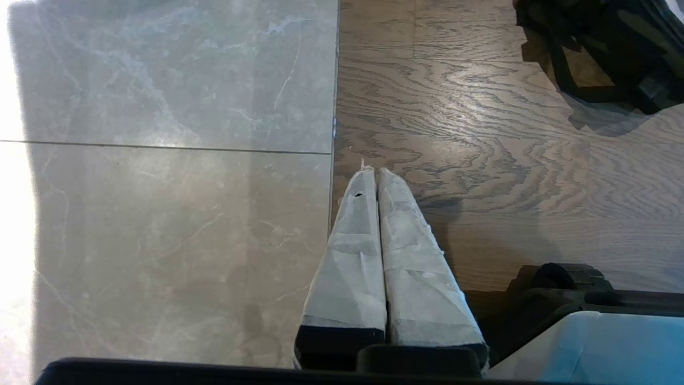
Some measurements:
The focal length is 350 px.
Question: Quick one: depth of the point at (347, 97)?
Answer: 22.8 inches or so.

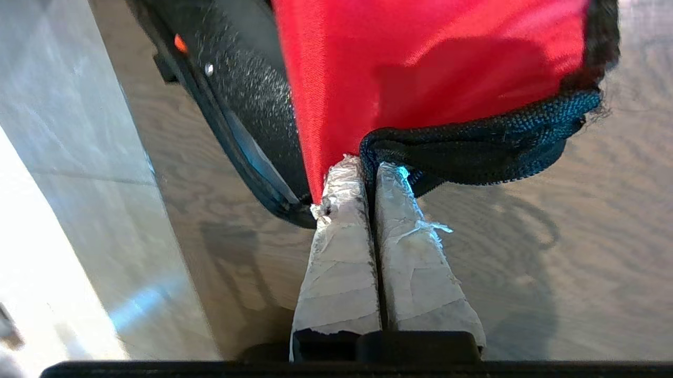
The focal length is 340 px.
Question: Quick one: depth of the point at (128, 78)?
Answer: 21.3 inches or so.

